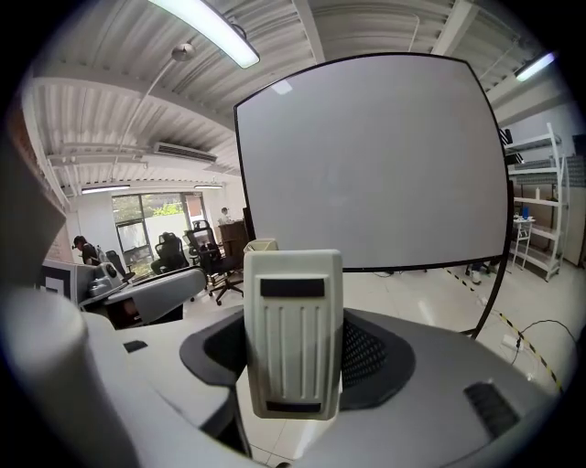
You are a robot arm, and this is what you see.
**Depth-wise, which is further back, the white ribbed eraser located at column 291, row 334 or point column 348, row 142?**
point column 348, row 142

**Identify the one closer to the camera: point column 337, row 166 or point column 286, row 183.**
point column 337, row 166

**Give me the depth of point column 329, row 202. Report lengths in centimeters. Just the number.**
48.3

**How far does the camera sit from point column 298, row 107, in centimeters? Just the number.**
43.1

